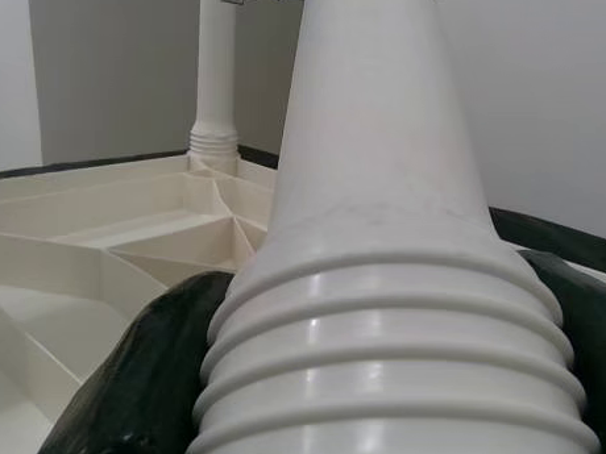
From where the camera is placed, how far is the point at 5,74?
78.4cm

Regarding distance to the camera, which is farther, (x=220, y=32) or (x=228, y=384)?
(x=220, y=32)

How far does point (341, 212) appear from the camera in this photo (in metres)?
0.066

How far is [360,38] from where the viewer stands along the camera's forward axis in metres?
0.092

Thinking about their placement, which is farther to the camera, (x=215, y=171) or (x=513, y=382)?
(x=215, y=171)

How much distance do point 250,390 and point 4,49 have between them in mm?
874

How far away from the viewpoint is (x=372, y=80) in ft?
0.270

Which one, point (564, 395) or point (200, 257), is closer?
point (564, 395)

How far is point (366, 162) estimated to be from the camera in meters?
0.070

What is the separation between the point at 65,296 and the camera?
1.142 ft

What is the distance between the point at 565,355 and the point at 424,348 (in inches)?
0.79

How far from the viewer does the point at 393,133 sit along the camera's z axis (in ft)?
0.242

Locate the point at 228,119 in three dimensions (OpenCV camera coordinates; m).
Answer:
(-0.076, -0.111, 0.548)

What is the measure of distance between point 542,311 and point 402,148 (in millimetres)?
28

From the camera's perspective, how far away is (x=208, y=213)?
491mm

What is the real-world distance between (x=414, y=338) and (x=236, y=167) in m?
0.516

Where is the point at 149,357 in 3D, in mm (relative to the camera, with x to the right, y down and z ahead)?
(-19, 16, 66)
